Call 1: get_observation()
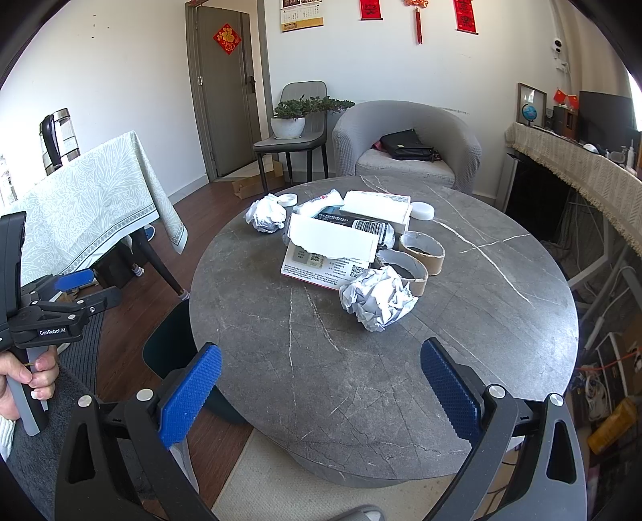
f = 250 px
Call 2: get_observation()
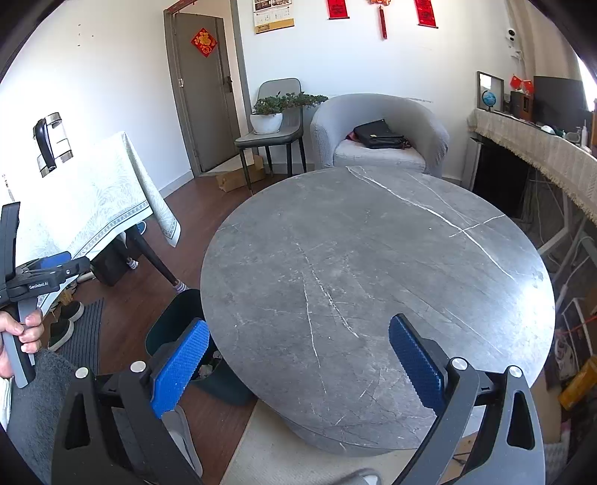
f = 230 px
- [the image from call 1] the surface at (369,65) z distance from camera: 1170 millimeters
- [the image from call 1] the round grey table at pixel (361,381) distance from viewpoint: 155 millimeters
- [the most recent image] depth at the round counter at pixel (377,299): 195 millimeters
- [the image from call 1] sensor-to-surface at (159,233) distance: 1486 millimeters
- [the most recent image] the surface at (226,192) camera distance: 1760 millimeters
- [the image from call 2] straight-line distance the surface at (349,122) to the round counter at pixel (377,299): 1423 millimeters
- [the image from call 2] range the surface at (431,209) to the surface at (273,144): 1211 millimeters
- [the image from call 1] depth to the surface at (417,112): 1196 millimeters
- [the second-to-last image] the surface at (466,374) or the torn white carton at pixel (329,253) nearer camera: the surface at (466,374)
